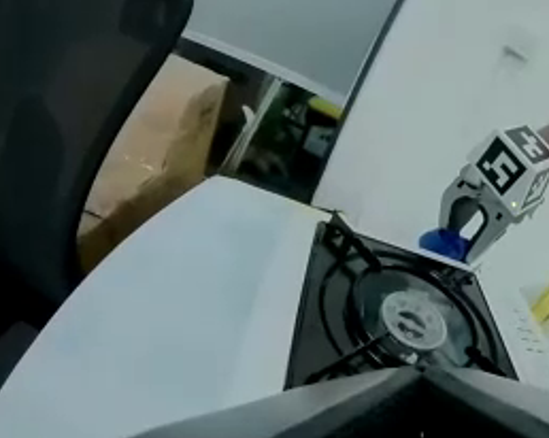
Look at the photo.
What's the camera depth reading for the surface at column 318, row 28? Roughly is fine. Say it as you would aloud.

One hundred sixteen centimetres

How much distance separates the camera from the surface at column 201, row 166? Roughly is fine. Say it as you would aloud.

One hundred twenty-nine centimetres

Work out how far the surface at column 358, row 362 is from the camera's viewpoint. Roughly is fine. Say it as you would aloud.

Twenty-two centimetres

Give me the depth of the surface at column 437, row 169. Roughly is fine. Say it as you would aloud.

Ninety-six centimetres

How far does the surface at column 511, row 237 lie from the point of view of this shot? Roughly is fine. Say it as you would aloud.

Ninety-seven centimetres

